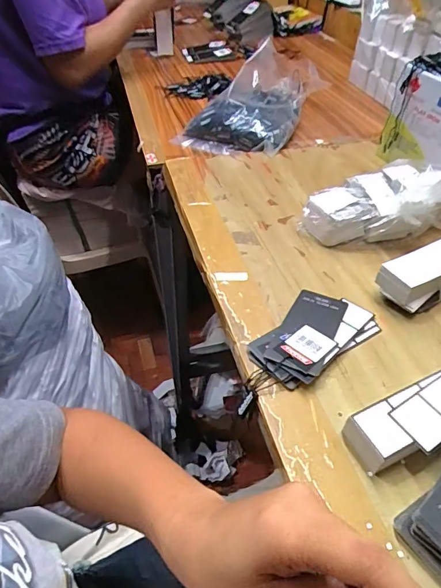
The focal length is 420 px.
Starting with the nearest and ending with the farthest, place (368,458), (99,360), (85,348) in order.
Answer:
1. (368,458)
2. (85,348)
3. (99,360)

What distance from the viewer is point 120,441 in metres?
0.310

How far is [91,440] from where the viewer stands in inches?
12.40

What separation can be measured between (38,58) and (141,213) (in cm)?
44.1

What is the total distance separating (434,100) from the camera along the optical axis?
54.7 cm

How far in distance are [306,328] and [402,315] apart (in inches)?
4.30

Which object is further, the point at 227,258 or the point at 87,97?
the point at 87,97

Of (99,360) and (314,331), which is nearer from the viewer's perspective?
(314,331)

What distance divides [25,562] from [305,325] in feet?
0.902

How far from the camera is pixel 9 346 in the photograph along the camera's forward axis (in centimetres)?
51.4

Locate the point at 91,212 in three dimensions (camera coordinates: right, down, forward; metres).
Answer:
(-0.353, -0.224, 1.153)

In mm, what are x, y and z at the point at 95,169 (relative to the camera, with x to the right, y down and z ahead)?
(-298, -298, 1010)

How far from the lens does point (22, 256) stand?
2.034ft

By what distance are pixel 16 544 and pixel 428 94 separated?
0.643m

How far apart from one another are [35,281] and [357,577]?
515mm

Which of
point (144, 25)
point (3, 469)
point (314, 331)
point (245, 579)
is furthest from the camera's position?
point (144, 25)

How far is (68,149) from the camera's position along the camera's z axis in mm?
965

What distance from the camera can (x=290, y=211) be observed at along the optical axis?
0.548 m

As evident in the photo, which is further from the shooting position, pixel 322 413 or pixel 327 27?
pixel 327 27

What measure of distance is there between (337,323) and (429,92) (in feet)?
1.198

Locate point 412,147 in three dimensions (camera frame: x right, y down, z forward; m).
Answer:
(0.277, -0.211, 0.609)

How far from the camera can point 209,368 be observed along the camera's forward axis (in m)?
0.995

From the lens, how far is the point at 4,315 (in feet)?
1.660
